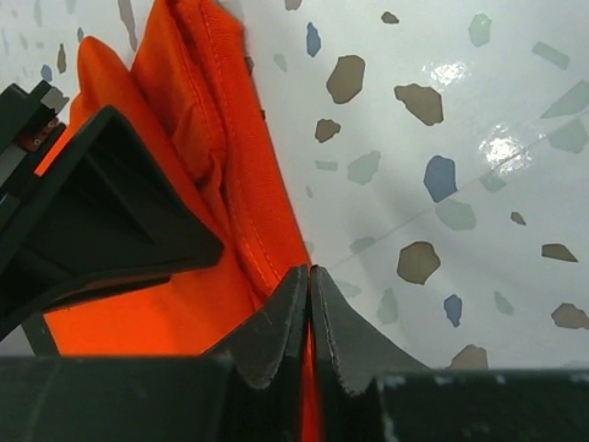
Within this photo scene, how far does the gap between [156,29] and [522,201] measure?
0.536 feet

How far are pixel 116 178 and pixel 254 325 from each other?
0.106 metres

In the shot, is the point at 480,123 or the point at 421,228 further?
the point at 421,228

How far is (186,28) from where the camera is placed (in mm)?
202

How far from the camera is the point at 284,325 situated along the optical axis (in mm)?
97

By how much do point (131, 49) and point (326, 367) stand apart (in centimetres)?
23.0

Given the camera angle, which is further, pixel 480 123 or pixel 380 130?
pixel 380 130

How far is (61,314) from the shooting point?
0.298 metres

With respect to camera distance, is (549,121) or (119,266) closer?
(549,121)

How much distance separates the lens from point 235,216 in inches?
8.53

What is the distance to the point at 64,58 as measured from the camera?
11.90 inches

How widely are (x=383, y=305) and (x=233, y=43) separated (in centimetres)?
12.2

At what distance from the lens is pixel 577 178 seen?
131 millimetres

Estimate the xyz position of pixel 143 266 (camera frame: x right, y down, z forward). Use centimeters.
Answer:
(-5.6, 1.7, 18.0)

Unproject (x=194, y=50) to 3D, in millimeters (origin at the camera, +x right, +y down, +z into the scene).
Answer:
(-42, -72, 204)

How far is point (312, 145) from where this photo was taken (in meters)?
0.191

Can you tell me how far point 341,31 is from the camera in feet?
0.556

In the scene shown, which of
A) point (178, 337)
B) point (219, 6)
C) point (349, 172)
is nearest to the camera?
point (349, 172)

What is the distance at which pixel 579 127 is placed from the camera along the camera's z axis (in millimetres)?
128

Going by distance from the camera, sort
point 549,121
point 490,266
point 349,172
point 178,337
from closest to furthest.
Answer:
point 549,121 < point 490,266 < point 349,172 < point 178,337

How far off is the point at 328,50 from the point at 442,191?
66 millimetres

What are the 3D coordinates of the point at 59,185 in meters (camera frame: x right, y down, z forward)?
(-0.073, -0.011, 0.151)

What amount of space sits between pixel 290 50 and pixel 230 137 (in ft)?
0.148
